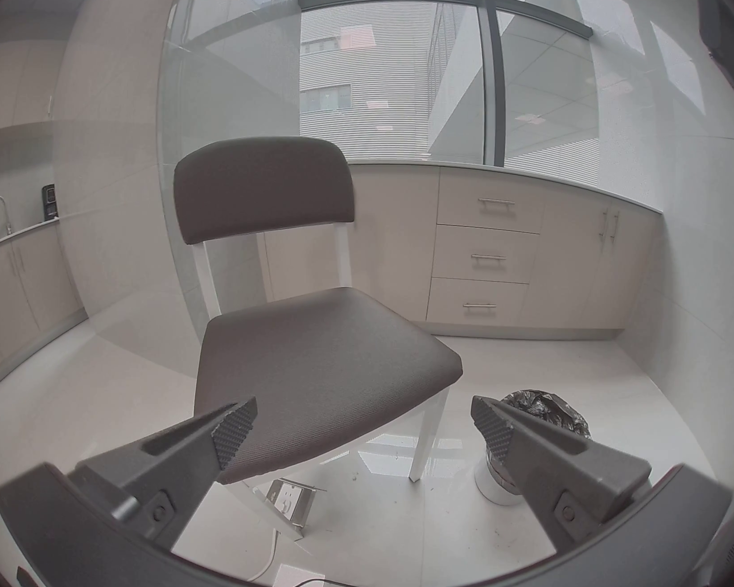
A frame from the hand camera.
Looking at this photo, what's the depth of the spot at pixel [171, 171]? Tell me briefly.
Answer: Looking through the camera, the spot at pixel [171, 171] is about 0.491 metres away.
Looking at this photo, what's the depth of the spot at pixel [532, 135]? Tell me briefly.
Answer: Looking through the camera, the spot at pixel [532, 135] is about 1.024 metres away.
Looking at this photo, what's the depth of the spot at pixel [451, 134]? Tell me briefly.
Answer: Looking through the camera, the spot at pixel [451, 134] is about 1.136 metres away.
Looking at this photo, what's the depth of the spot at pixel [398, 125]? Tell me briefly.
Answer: Looking through the camera, the spot at pixel [398, 125] is about 1.164 metres away.
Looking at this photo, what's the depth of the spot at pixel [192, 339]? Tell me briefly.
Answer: Looking through the camera, the spot at pixel [192, 339] is about 0.683 metres away.
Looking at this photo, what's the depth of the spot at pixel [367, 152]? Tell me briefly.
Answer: Looking through the camera, the spot at pixel [367, 152] is about 1.261 metres away.
